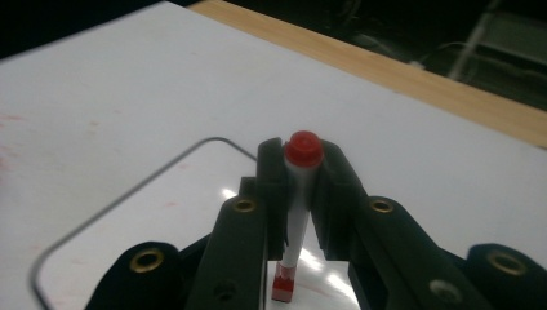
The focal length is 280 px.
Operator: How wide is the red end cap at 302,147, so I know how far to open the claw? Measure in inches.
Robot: 0.4 in
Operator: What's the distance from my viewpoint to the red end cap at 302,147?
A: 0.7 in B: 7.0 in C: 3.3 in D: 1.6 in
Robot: C
